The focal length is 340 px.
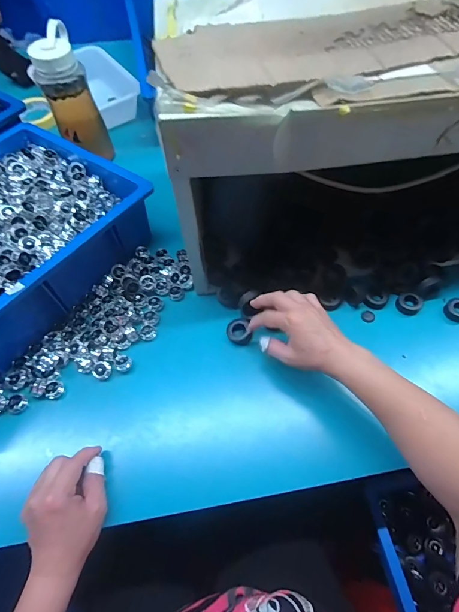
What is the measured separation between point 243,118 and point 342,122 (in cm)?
10.1

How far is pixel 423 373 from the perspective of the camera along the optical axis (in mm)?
469

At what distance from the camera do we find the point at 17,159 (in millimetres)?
622

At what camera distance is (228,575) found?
1.532ft

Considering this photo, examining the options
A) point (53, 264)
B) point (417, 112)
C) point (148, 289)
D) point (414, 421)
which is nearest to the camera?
point (414, 421)

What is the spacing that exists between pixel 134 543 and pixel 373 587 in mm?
557

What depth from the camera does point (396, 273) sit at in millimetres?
534

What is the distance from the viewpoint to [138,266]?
0.575 meters

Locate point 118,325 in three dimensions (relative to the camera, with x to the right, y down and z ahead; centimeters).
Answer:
(-16.7, 3.1, 51.1)

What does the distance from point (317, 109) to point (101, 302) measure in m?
0.402

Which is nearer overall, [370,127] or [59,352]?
[370,127]

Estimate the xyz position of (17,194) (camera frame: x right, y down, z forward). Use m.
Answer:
(-0.334, -0.172, 0.554)

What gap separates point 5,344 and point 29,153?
14.72 inches

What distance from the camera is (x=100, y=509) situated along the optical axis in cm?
36.5

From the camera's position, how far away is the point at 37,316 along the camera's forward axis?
19.38 inches

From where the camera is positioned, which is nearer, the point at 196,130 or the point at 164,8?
the point at 196,130

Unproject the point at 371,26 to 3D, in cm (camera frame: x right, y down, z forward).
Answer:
(17.1, -33.3, 42.7)

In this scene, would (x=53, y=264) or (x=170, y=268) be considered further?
(x=170, y=268)

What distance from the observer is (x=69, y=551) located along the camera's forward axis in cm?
33.9

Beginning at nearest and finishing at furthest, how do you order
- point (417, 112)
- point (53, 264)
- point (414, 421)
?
point (414, 421), point (417, 112), point (53, 264)

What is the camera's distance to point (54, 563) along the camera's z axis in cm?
33.3

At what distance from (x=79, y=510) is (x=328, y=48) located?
58.0 centimetres

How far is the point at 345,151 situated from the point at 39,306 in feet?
1.437
